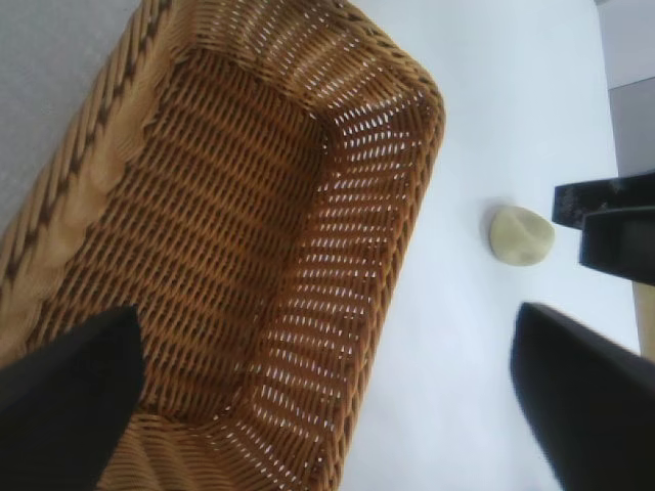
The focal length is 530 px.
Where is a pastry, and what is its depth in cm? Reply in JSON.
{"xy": [521, 233], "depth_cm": 49.6}
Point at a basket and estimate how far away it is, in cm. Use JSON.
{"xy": [236, 235], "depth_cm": 33.1}
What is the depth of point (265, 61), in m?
0.33
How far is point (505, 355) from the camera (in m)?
0.51
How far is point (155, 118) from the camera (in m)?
0.30
